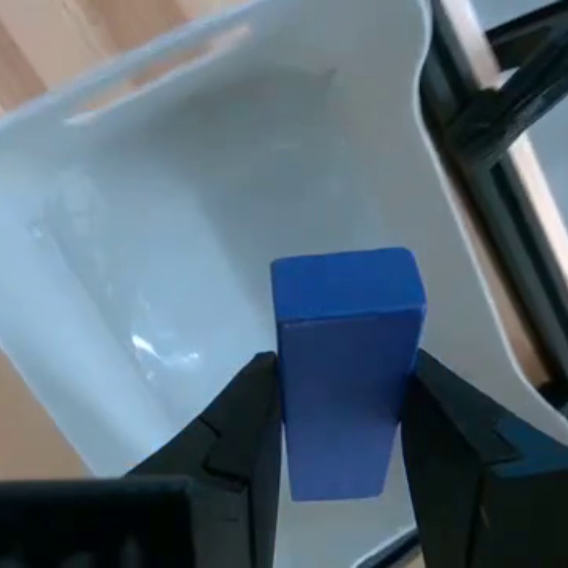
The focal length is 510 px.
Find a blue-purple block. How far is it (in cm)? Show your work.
Pixel: (347, 363)
Edge pixels: (281, 381), (413, 370)
Span in pixels = sqrt((413 - 281)^2 + (381 - 370)^2) = 132 px
True span ≈ 2.3 cm
Distance = focal length * true span / span in pixels = 510 * 2.3 / 132 = 8.9 cm
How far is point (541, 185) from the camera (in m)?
0.240
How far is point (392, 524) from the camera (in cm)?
25.1
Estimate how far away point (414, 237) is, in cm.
21.5
